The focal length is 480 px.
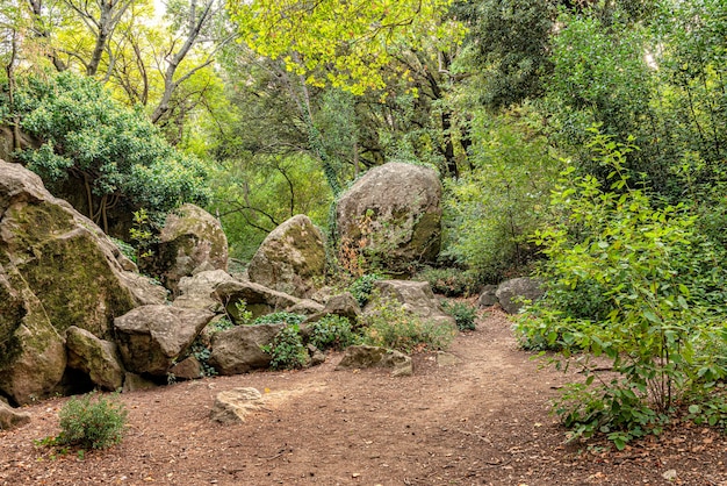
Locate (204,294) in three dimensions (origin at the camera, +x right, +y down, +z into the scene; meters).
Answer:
(-2.92, 0.95, 8.77)

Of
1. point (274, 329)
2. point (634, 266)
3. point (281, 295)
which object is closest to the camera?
point (634, 266)

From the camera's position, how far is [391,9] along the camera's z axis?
632 centimetres

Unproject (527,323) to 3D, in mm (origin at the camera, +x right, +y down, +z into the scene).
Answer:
(1161, 570, 3361)

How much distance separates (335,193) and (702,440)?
16.8 metres

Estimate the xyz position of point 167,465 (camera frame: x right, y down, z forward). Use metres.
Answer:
(-1.58, 1.79, 3.83)

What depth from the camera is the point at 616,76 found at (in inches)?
283

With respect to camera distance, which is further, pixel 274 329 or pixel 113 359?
pixel 274 329

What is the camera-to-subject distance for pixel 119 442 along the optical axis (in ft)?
13.5

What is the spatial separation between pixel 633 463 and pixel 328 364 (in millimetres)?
4657

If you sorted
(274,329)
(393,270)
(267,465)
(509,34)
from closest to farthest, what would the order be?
1. (267,465)
2. (274,329)
3. (509,34)
4. (393,270)

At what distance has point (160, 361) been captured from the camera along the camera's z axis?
6.20m

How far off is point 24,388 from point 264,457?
10.9 feet

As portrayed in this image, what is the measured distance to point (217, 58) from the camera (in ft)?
60.5

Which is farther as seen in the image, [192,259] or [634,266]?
[192,259]

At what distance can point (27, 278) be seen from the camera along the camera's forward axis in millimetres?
5922

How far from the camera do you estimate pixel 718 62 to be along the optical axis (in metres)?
5.80

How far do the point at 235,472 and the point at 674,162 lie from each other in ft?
22.8

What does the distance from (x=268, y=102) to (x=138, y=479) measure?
1897 centimetres

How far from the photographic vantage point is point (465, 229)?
499 inches

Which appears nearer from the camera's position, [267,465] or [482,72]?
[267,465]

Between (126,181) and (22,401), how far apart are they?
673 centimetres

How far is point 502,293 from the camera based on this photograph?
10.6 m
